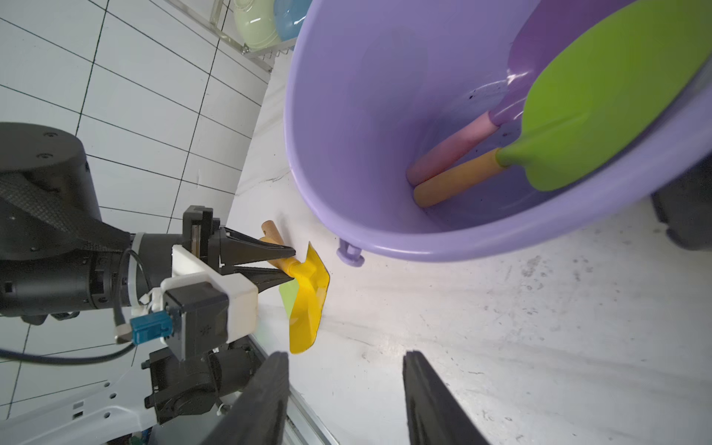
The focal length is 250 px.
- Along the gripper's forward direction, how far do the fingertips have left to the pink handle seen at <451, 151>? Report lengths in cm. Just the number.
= 17.9
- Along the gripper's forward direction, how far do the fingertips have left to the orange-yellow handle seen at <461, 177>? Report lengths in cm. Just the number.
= 15.0
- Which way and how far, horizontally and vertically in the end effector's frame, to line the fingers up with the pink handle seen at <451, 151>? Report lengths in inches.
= 3.8 to the right / 1.5 up
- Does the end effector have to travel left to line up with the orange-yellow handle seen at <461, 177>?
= no
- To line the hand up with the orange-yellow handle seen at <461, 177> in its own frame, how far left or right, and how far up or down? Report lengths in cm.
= 9.9 to the right / 2.3 up
